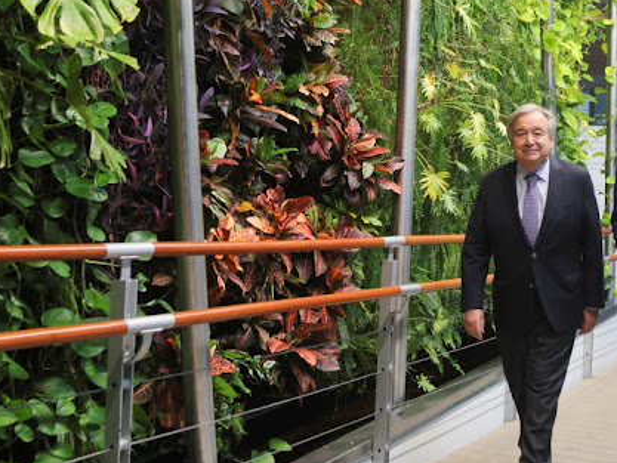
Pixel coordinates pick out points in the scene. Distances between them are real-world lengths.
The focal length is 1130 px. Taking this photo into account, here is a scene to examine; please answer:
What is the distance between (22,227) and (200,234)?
1.76 feet

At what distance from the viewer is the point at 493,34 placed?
248 inches

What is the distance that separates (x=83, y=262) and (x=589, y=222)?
184 centimetres

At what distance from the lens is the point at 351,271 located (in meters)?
4.77

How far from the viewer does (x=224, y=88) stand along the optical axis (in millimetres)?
4158

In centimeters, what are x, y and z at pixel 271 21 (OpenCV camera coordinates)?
(-14, -81, 432)

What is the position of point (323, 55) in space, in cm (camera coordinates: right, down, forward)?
(6, -74, 475)

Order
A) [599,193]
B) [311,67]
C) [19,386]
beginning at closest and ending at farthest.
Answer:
[19,386] < [311,67] < [599,193]

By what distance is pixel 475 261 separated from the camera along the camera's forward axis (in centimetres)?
424

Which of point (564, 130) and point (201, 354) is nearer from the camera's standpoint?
point (201, 354)

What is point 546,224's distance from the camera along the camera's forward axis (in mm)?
4061

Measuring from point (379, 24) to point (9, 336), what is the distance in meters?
3.43

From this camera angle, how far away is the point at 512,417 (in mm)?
5603

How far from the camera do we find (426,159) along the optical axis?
5.75 meters

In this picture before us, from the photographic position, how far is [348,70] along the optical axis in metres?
5.21

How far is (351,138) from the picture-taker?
4.76 metres

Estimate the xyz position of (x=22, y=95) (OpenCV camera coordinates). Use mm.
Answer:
(-754, -361, 3034)

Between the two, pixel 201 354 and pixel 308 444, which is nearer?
pixel 201 354

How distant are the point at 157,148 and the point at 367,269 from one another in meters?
1.72

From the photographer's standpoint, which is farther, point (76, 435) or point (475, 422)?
point (475, 422)

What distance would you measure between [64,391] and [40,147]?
2.20 feet

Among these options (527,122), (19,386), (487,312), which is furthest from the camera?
(487,312)

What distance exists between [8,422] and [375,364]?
2.81m
